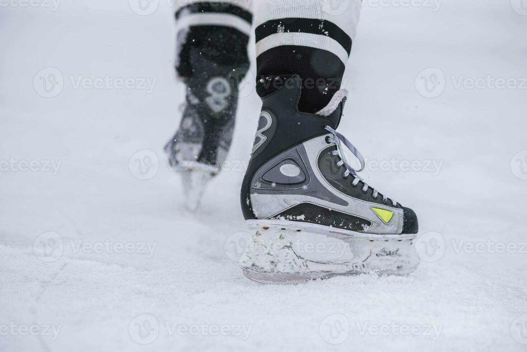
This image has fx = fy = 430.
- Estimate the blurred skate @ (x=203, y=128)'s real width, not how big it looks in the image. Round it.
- 11 cm
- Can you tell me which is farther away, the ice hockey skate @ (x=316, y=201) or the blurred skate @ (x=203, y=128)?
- the blurred skate
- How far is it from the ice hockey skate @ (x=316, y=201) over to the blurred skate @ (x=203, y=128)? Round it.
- 43 cm
